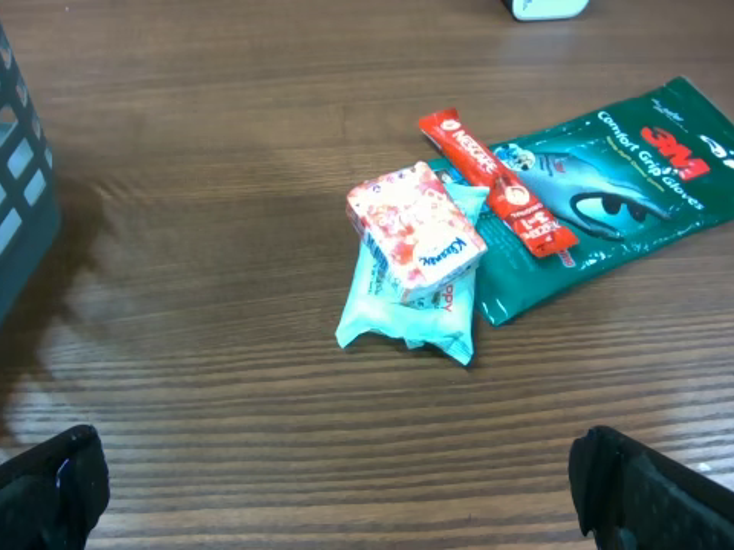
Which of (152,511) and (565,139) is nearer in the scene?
(152,511)

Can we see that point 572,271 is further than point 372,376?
Yes

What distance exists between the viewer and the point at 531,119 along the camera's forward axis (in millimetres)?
436

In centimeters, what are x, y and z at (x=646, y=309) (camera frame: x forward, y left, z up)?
(33.6, -18.6, -2.3)

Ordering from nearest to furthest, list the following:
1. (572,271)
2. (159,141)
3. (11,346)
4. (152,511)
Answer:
(152,511) → (11,346) → (572,271) → (159,141)

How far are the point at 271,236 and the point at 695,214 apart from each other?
31.0cm

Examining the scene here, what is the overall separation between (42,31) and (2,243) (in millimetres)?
306

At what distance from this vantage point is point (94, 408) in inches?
10.50

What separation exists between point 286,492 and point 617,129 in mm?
380

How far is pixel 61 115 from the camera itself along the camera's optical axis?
1.293 feet

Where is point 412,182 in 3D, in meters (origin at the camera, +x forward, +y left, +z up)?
(0.305, -0.027, 0.056)

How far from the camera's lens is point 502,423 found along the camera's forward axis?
0.28 metres

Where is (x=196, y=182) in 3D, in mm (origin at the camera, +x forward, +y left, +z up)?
(365, 127, 69)

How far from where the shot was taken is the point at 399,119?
0.42 meters

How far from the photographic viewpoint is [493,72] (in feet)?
1.54

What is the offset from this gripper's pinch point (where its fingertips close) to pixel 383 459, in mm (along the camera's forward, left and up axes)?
(172, -13, -65)

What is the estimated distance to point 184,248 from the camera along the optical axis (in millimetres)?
331

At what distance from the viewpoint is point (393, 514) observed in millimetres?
252

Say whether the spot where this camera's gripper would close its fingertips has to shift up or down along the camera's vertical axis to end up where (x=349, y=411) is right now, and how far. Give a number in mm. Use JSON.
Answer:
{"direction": "down", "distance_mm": 43}

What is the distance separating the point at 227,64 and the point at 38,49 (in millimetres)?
174

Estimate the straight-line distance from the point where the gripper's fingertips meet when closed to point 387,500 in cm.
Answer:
18.1

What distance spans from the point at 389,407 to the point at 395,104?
27.1cm

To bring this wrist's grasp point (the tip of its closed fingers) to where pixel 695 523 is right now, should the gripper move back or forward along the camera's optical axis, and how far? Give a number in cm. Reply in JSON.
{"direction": "back", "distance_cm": 2.7}

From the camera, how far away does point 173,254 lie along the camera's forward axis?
0.33 metres

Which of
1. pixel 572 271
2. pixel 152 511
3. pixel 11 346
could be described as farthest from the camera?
pixel 572 271

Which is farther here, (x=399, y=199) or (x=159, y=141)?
(x=159, y=141)

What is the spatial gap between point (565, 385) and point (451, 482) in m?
0.09
